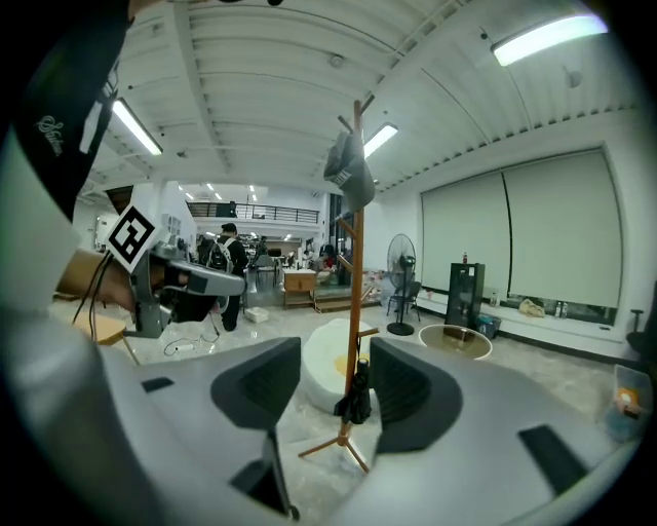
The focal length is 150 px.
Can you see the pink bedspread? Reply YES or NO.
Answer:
NO
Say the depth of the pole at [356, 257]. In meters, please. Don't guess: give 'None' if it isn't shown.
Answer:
approximately 0.48 metres
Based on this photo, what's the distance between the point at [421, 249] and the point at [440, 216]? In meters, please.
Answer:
approximately 0.81 metres
